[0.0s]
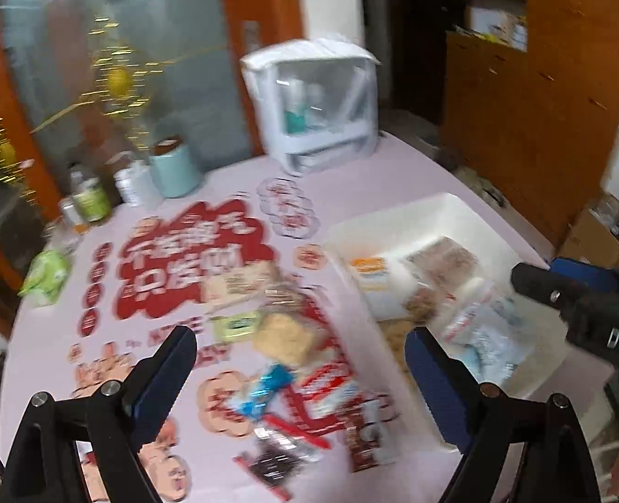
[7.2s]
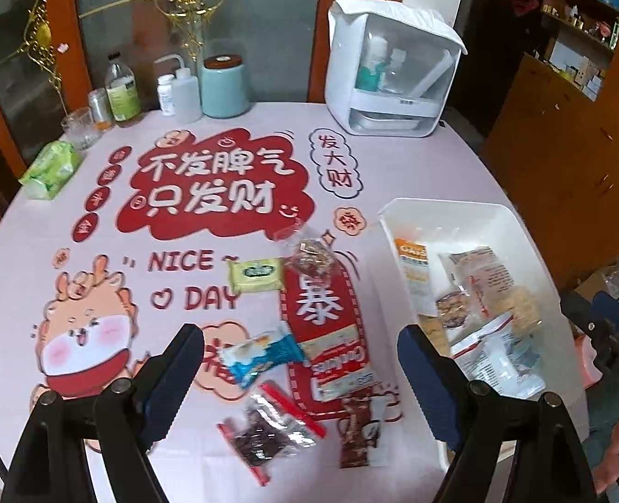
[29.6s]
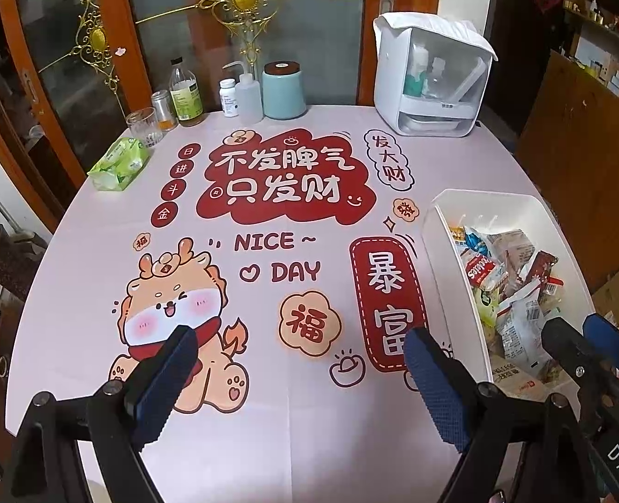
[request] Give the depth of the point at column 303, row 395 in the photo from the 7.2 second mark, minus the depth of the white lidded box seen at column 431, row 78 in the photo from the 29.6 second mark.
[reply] -240 mm
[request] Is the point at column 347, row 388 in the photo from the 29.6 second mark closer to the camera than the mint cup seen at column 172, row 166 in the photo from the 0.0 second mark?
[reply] Yep
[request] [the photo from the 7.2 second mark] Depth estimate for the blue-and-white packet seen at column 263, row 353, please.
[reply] 277 mm
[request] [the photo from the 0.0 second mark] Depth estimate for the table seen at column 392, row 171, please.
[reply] 647 mm
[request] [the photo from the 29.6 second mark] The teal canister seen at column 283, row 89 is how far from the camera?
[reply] 592 mm
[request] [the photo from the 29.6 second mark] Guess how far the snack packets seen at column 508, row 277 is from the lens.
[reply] 345 mm
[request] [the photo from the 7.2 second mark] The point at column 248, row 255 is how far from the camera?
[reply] 370 mm
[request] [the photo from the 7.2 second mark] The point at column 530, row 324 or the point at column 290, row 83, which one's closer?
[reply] The point at column 530, row 324
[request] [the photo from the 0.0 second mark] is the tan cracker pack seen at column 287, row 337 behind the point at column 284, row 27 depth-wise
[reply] Nope
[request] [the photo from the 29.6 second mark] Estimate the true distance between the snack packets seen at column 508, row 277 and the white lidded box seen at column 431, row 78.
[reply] 460 mm
